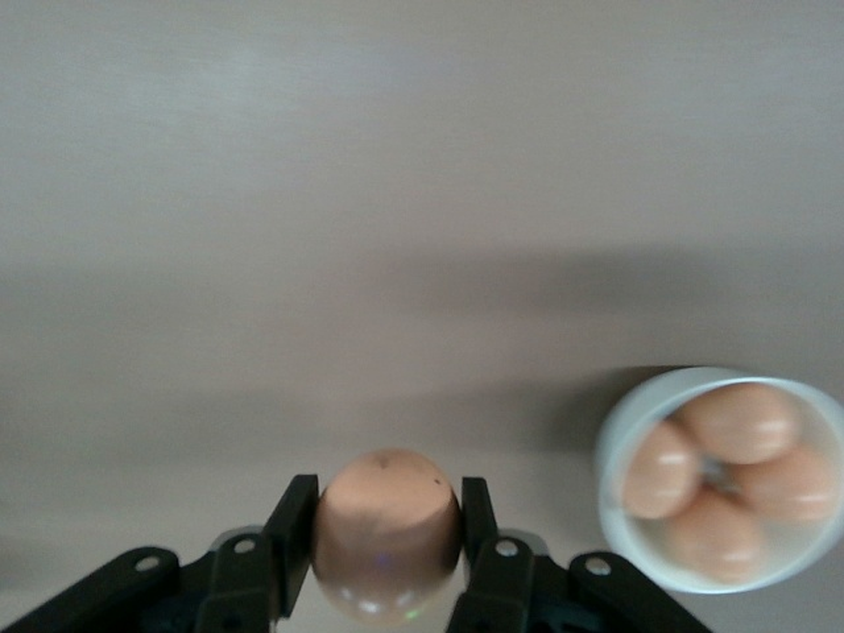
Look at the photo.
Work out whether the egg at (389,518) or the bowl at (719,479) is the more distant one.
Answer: The bowl.
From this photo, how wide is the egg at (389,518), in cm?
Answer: 4.6 centimetres.
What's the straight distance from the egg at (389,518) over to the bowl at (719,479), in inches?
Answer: 7.9 inches.
